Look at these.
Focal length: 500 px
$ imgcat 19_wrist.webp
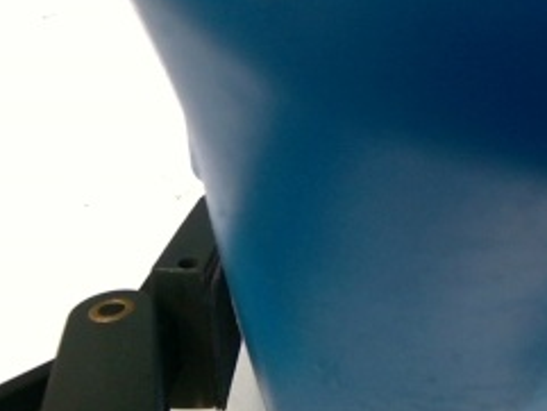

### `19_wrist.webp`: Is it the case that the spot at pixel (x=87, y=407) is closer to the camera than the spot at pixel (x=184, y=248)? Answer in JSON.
{"result": true}

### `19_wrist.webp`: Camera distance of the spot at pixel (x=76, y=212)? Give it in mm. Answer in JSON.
{"result_mm": 219}

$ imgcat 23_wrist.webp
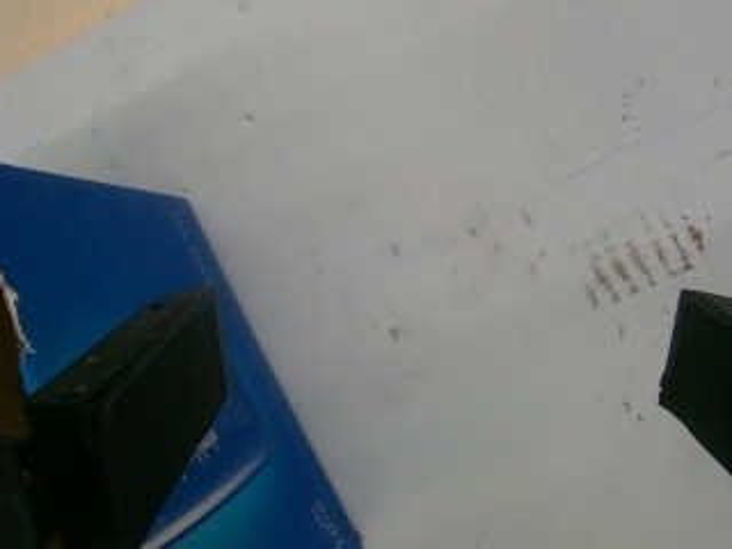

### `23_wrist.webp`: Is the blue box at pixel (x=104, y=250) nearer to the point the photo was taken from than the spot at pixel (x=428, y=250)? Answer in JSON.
{"result": true}

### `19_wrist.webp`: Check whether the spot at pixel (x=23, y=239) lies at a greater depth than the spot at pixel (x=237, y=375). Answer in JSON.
{"result": true}

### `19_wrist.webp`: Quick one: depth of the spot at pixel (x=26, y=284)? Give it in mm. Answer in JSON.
{"result_mm": 197}

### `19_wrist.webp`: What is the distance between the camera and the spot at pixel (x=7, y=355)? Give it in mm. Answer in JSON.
{"result_mm": 180}

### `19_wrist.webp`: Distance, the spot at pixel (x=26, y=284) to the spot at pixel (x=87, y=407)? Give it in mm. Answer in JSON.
{"result_mm": 156}

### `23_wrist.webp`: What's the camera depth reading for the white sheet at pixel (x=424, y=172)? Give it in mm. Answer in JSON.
{"result_mm": 291}

